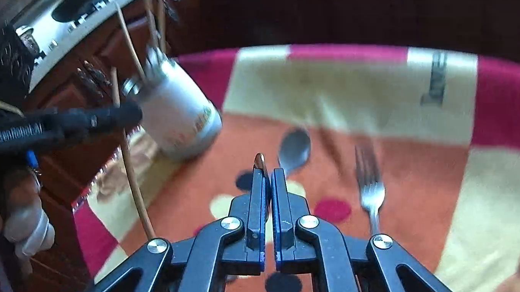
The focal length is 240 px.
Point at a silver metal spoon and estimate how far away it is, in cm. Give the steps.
Position in the image: (294, 149)
Opposite edges: (278, 159), (310, 139)
Apparent span = √((310 - 278)² + (159 - 139)²) = 38 px
True span ≈ 4.3 cm
Depth = focal length · true span / apparent span = 240 · 4.3 / 38 = 27.2 cm
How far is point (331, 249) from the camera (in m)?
0.063
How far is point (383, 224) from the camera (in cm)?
17.0
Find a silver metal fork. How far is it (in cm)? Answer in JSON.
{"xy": [370, 187], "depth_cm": 19.9}
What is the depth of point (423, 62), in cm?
20.7
